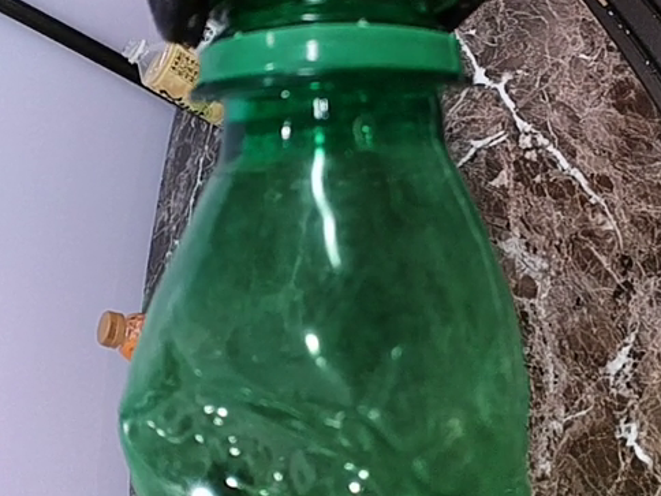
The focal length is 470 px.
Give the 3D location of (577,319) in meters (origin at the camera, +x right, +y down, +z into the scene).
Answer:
(0.147, 0.044, 0.252)

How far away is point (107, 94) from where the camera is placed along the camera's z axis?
836mm

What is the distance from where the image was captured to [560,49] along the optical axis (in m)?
0.31

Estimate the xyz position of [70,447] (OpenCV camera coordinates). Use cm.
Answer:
(-36.6, 28.6, 55.3)

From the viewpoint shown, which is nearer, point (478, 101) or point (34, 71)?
point (478, 101)

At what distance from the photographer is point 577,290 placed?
257 millimetres

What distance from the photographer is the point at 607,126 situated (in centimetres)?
26.9

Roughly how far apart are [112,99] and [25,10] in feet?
0.90

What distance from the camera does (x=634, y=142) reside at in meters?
0.25

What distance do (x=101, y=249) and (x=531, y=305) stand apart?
673mm

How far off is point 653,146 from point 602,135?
0.04 m

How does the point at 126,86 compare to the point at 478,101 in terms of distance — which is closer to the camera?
the point at 478,101

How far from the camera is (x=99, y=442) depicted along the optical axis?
1.931 ft

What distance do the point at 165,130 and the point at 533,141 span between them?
804 millimetres

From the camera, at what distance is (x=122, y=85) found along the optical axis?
34.43 inches

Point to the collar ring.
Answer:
(328, 56)

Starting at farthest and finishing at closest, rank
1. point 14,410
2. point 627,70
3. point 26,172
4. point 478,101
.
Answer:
point 26,172 → point 14,410 → point 478,101 → point 627,70

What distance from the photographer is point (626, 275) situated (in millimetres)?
237
